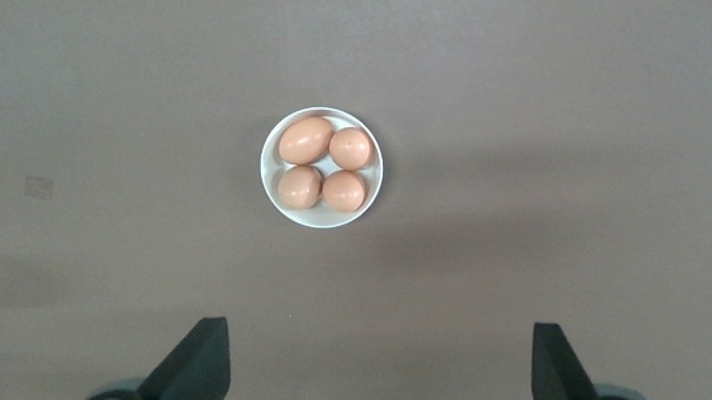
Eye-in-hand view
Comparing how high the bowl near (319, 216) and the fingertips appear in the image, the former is higher.
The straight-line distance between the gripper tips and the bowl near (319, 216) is 0.368 m.
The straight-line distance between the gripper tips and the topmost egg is 0.366 m.
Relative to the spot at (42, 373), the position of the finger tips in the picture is higher.
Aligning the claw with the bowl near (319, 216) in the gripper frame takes 0.087 m to the left and 0.053 m down.
